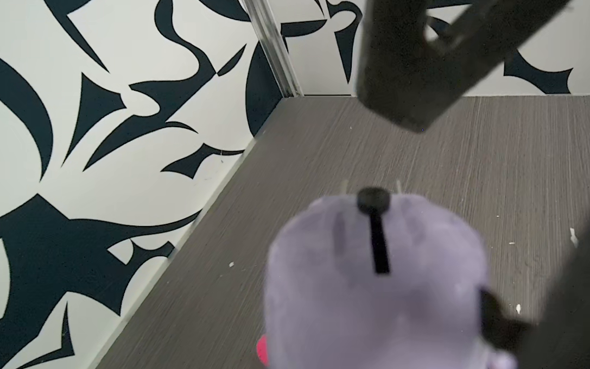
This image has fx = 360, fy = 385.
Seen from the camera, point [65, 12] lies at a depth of 20 inches.
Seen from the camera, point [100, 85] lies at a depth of 22 inches.
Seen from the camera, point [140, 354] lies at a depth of 20 inches.
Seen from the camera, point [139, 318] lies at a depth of 22 inches.
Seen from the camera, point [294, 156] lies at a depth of 27 inches.
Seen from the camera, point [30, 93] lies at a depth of 19 inches.
